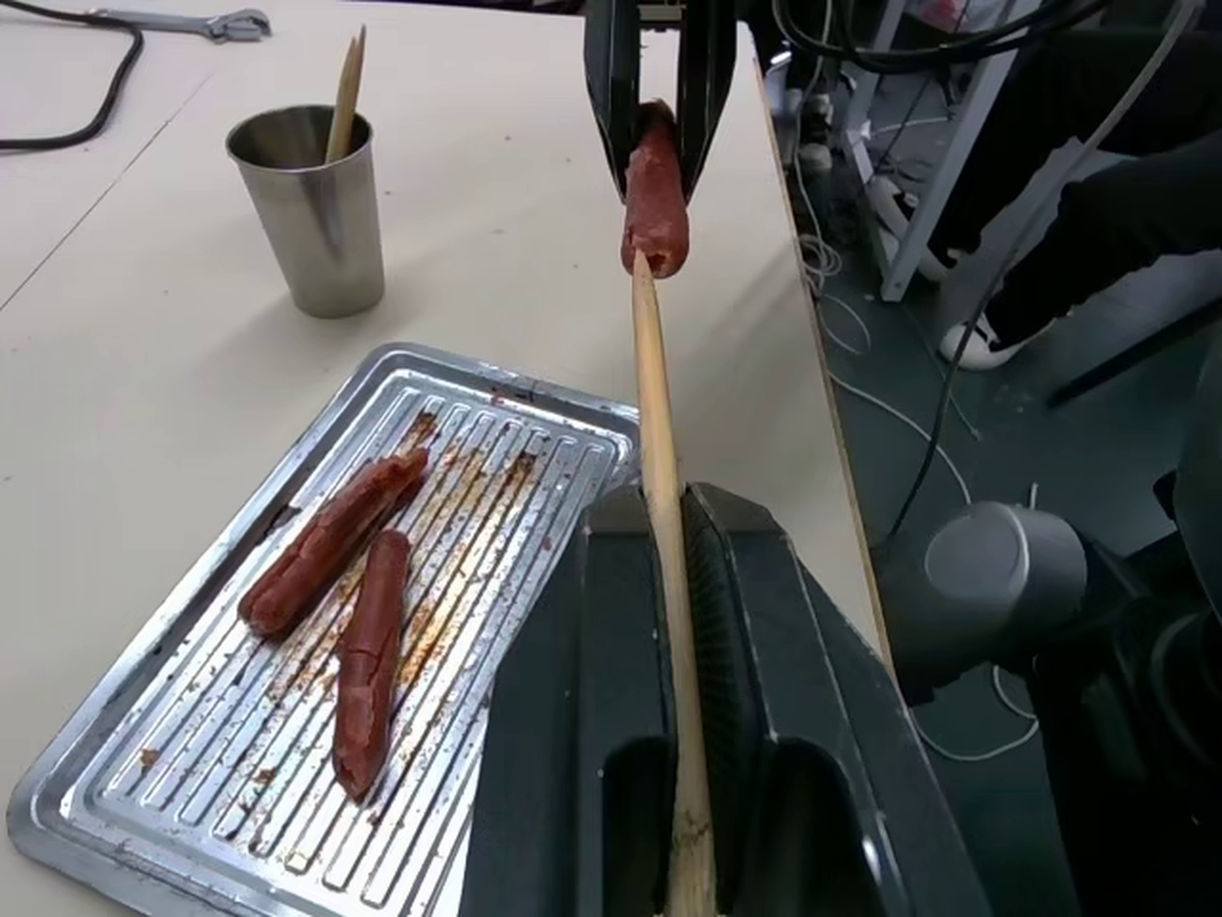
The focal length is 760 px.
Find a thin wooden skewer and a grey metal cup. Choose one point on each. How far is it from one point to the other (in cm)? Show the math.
Thin wooden skewer: pixel (655, 432), depth ≈ 11.1 cm
Grey metal cup: pixel (310, 213), depth ≈ 33.9 cm
Difference in the image plane ≈ 17.9 cm
Depth difference = 33.9 − 11.1 = 22.8 cm
Total distance = √(difference in the image plane² + depth difference²) = √(17.9² + 22.8²) = 29.0 cm
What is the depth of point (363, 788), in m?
0.22
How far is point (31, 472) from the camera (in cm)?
30.5
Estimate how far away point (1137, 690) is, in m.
0.35
